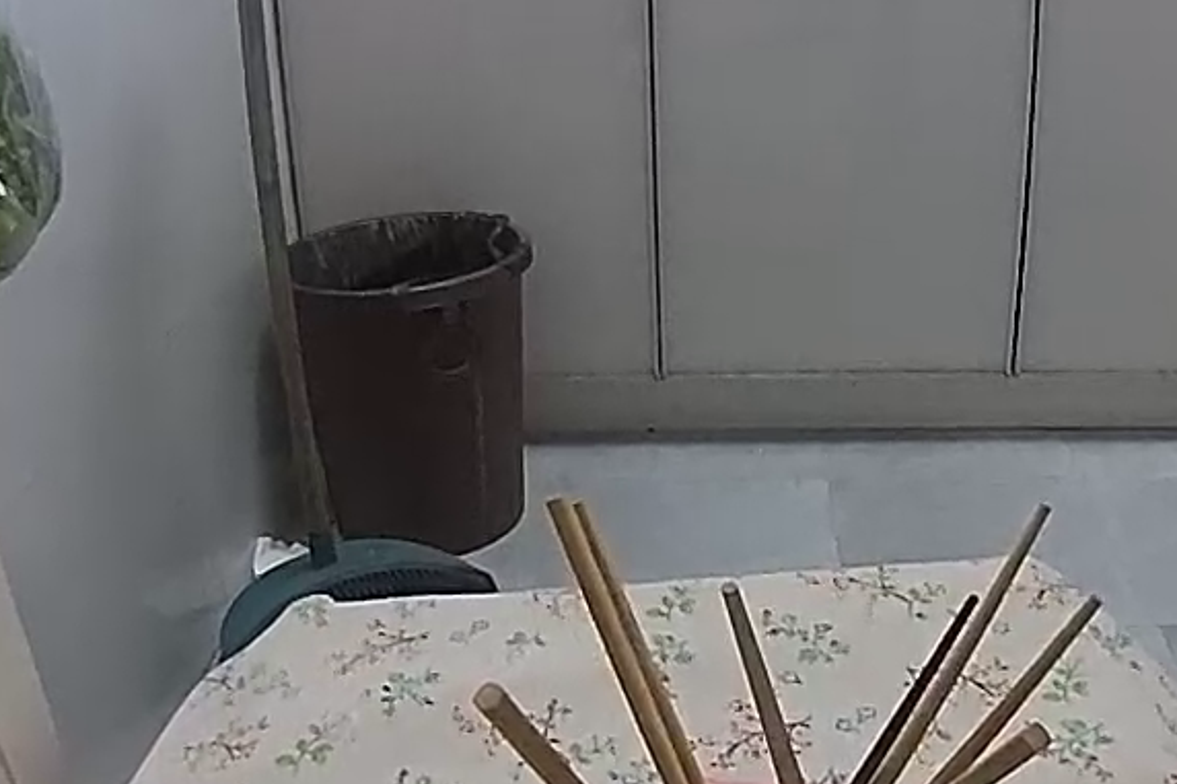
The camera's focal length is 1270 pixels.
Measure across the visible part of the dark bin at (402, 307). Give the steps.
Actual size ~ 20.9 cm
Edge pixels: (309, 382), (521, 382)
Apparent size = 521 - 309 = 212 px
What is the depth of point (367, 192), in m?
1.357
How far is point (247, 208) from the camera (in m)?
1.223
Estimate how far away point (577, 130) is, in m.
1.325
